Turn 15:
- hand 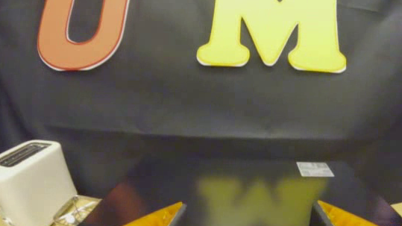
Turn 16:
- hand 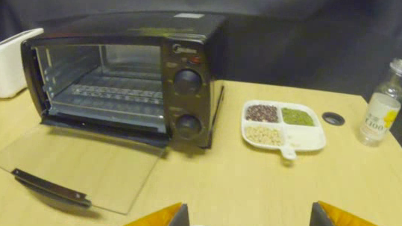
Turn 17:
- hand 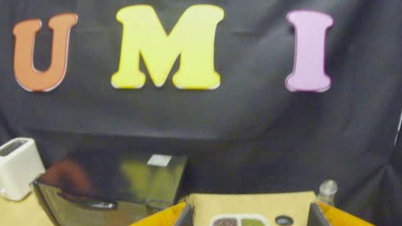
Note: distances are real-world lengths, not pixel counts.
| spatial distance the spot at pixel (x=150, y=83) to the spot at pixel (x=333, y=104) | 63 cm. |
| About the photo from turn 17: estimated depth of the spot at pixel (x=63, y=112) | 78 cm. |
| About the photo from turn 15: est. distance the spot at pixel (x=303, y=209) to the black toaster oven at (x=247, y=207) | 6 cm. |
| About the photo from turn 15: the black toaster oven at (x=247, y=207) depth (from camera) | 23 cm. |
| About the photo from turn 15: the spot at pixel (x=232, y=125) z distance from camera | 53 cm. |
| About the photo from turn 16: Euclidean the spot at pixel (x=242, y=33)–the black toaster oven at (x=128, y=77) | 34 cm. |
